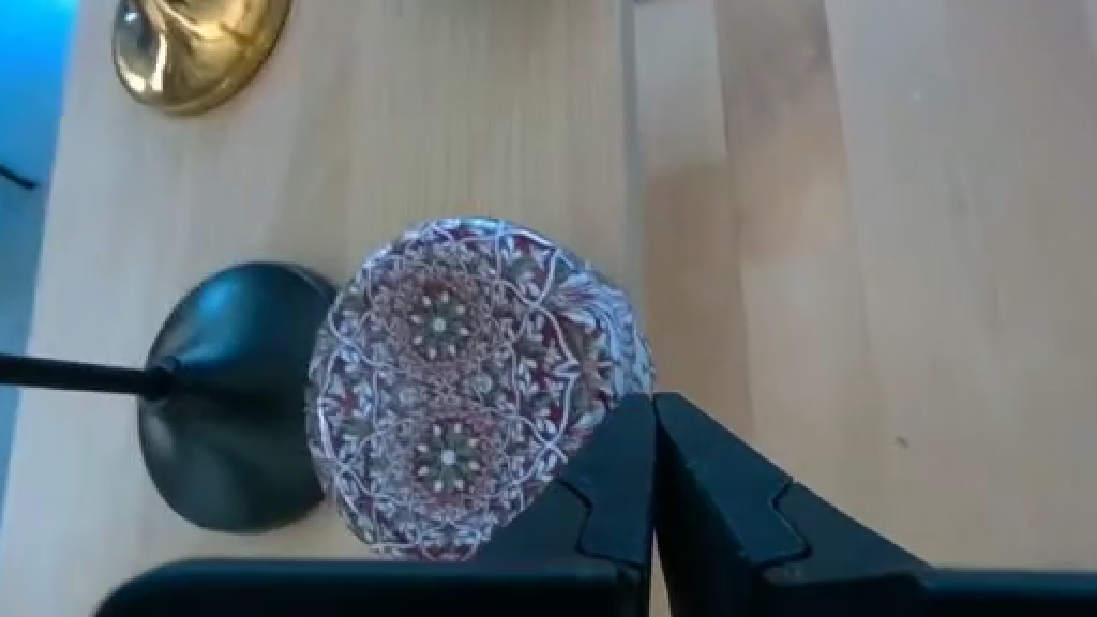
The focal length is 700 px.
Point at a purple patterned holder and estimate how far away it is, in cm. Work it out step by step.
Position in the image: (478, 360)
Edge pixels: (327, 494), (578, 260)
Size in pixels = sqrt((578 - 327)^2 + (494 - 260)^2) = 343 px
Physical size: about 6.4 cm
Depth = focal length * physical size / size in pixels = 700 * 6.4 / 343 = 13.1 cm
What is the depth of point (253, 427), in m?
0.16
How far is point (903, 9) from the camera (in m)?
0.29
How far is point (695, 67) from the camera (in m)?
0.32
